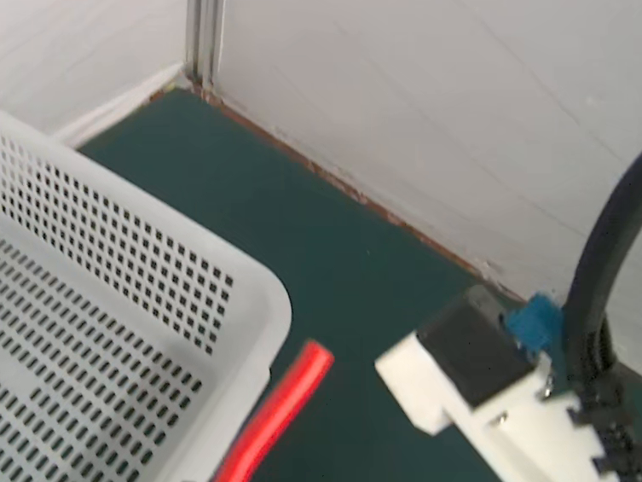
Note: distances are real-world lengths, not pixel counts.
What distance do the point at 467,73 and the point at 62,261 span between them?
38.7 cm

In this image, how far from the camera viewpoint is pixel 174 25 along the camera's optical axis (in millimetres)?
649

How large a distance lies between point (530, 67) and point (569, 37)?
3.5 centimetres

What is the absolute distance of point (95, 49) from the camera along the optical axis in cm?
55.5

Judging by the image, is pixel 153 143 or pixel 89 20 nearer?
pixel 89 20

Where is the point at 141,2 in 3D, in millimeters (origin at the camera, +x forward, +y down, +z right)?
(579, -241, -194)

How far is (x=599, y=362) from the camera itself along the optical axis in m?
0.22

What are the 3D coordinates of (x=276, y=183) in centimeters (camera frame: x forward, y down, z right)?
(59.7, -5.6, -5.1)

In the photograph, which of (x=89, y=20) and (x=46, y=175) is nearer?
(x=46, y=175)

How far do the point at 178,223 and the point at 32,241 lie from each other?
171mm

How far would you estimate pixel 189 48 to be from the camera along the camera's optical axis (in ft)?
2.25

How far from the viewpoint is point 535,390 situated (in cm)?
22.1

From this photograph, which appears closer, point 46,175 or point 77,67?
point 46,175

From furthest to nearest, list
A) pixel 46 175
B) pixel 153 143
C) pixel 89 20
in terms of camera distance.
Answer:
pixel 153 143
pixel 89 20
pixel 46 175

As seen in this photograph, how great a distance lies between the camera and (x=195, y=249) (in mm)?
405

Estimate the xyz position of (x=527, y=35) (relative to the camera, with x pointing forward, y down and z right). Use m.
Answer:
(0.503, -0.153, 0.151)

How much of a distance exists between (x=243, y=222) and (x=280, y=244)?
42 millimetres

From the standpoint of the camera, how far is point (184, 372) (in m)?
0.45

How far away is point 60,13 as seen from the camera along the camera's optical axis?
1.605ft

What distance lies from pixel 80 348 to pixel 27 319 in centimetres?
5.3

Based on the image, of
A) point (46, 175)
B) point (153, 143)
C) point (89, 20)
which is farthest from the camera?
point (153, 143)

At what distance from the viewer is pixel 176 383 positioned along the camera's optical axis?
43.8 cm

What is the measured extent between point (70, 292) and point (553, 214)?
1.408ft
